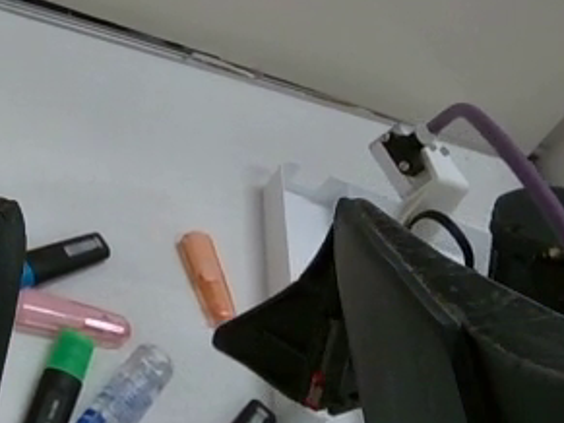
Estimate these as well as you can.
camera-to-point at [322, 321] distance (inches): 16
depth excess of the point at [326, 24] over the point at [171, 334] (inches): 11
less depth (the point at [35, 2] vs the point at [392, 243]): point at [392, 243]
